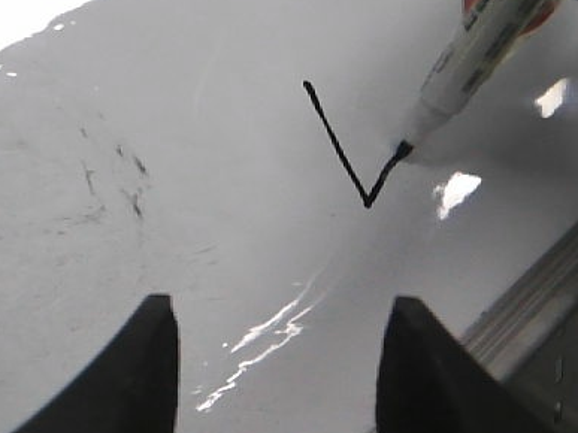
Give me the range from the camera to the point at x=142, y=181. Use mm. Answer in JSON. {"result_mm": 215}
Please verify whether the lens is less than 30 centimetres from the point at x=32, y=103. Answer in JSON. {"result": true}
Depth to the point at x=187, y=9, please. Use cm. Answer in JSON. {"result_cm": 23}
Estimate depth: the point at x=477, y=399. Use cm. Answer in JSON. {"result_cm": 9}
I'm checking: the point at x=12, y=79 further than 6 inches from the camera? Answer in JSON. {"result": true}
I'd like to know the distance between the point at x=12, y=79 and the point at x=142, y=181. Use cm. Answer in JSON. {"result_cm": 5}
